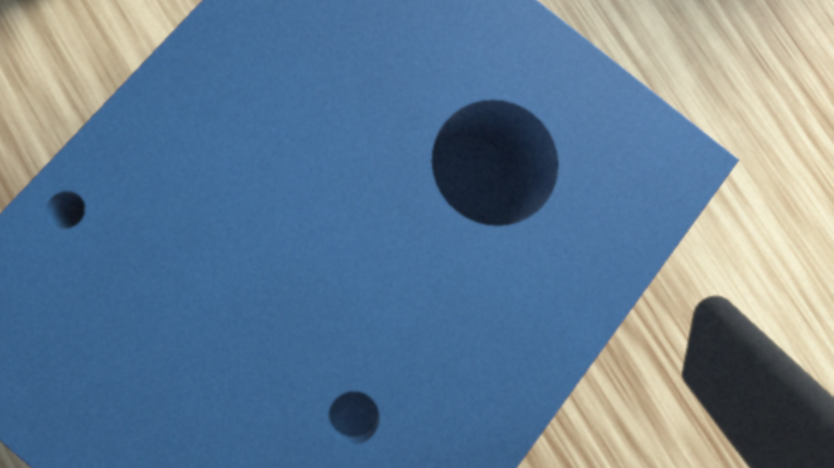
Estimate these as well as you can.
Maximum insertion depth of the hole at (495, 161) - 1.1 inches
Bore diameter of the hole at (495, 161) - 0.9 inches
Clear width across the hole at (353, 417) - 0.4 inches
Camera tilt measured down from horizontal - 82 degrees
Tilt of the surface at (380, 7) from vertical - 90 degrees
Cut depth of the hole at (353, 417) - 0.2 inches
